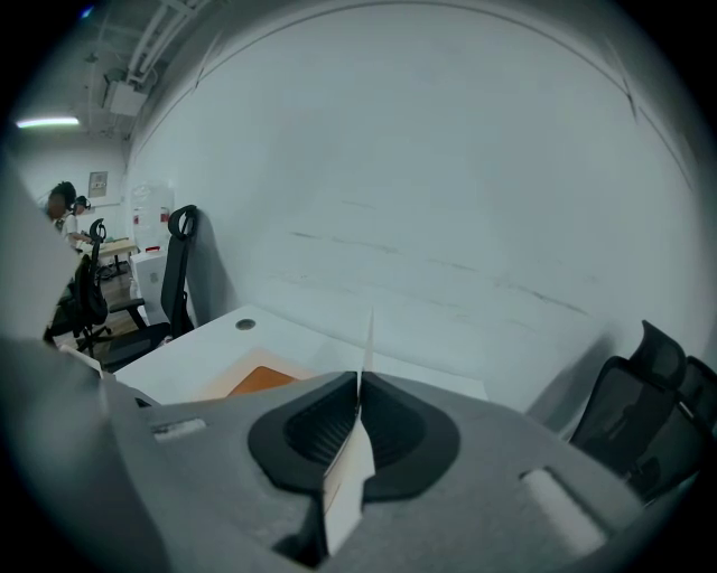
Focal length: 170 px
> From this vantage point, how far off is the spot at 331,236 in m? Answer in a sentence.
The camera's distance to the spot at 331,236 comes out to 0.462 metres.
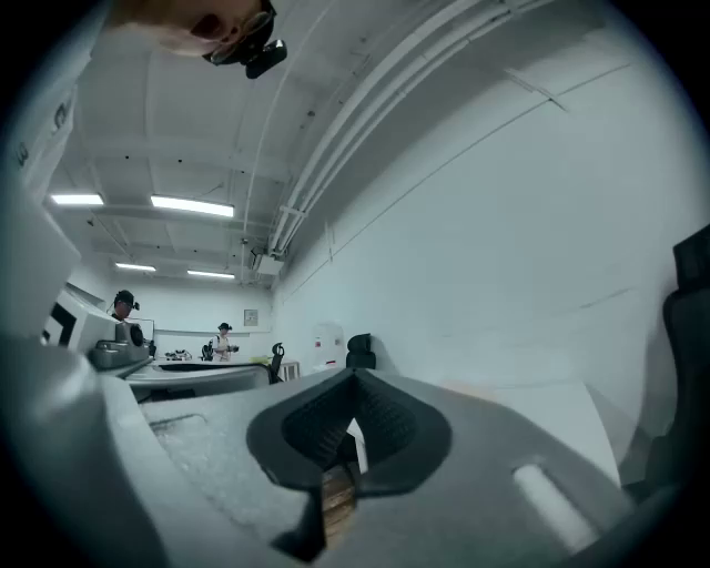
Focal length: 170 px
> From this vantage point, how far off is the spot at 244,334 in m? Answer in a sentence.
The camera's distance to the spot at 244,334 comes out to 4.605 metres.
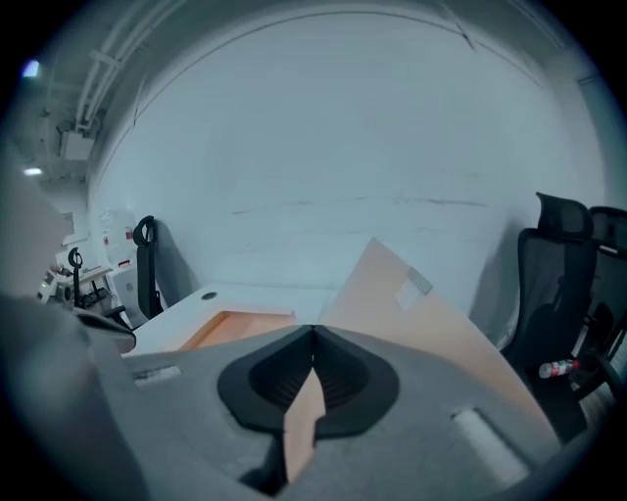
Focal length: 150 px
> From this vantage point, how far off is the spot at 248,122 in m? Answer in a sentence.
The camera's distance to the spot at 248,122 comes out to 0.439 metres.
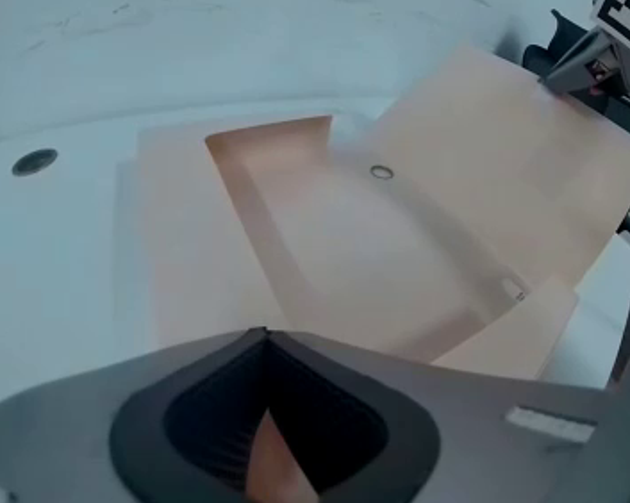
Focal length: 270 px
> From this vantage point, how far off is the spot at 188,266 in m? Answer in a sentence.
The camera's distance to the spot at 188,266 comes out to 0.136 metres.
